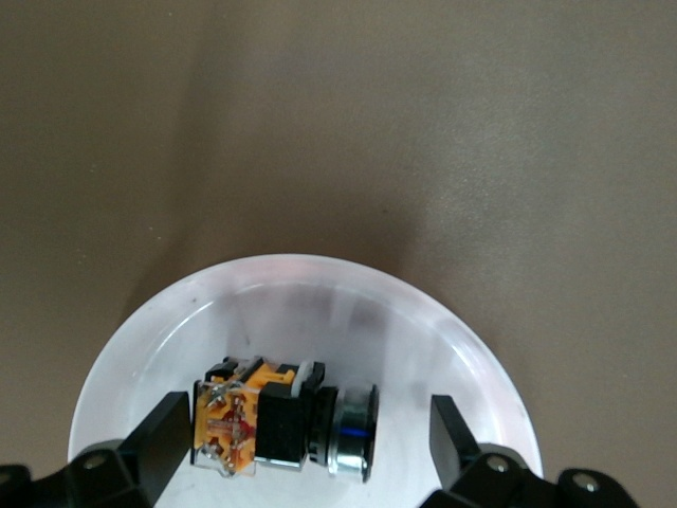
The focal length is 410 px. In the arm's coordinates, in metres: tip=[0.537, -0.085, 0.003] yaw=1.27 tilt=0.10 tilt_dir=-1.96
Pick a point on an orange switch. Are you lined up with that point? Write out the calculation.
Orange switch: at (275, 423)
Going straight down, the gripper lands at: (314, 404)
Offset right in the picture ~ -0.009 m
Offset up in the picture ~ 0.006 m (measured in the arm's xy plane; from this camera angle, the point appears below the landing spot)
Picture right, in the arm's axes = (cos(yaw), sin(yaw)) = (cos(1.27), sin(1.27)) = (0.296, 0.955)
Picture up, in the arm's axes = (-sin(yaw), cos(yaw)) = (-0.955, 0.296)
Move = offset right * picture right + offset up * picture up = -0.009 * (0.296, 0.955) + 0.006 * (-0.955, 0.296) = (-0.008, -0.007) m
Target = tip + move = (0.537, -0.085) + (-0.008, -0.007) = (0.529, -0.092) m
Length of the move = sqrt((-0.008)**2 + (-0.007)**2) = 0.011 m
Lined up (within 0.02 m)? 0.011 < 0.02, so yes
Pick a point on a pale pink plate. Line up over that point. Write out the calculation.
Pale pink plate: at (317, 276)
Going straight down, the gripper lands at: (314, 404)
Offset right in the picture ~ 0.003 m
Offset up in the picture ~ 0.052 m
Picture right, in the arm's axes = (cos(yaw), sin(yaw)) = (cos(1.27), sin(1.27)) = (0.296, 0.955)
Picture up, in the arm's axes = (-sin(yaw), cos(yaw)) = (-0.955, 0.296)
Move = offset right * picture right + offset up * picture up = 0.003 * (0.296, 0.955) + 0.052 * (-0.955, 0.296) = (-0.049, 0.018) m
Target = tip + move = (0.537, -0.085) + (-0.049, 0.018) = (0.488, -0.067) m
Length of the move = sqrt((-0.049)**2 + 0.018**2) = 0.052 m
Lined up to begin with (within 0.02 m)? 0.052 >= 0.02, so no
